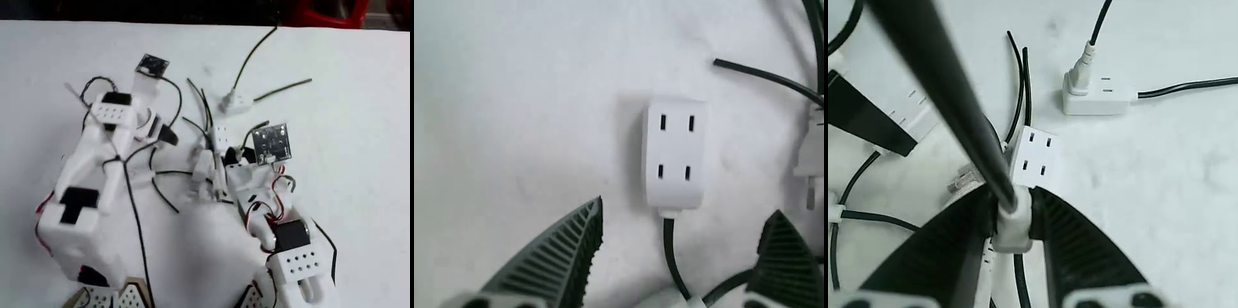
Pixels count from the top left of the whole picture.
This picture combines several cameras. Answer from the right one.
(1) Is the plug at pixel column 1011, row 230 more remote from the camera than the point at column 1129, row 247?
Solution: no
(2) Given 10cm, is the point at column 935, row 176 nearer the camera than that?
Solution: no
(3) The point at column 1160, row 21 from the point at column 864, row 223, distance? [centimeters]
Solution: 30cm
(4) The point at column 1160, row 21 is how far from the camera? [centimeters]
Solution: 33cm
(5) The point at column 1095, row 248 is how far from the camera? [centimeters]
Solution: 10cm
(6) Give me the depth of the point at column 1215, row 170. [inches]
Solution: 10in
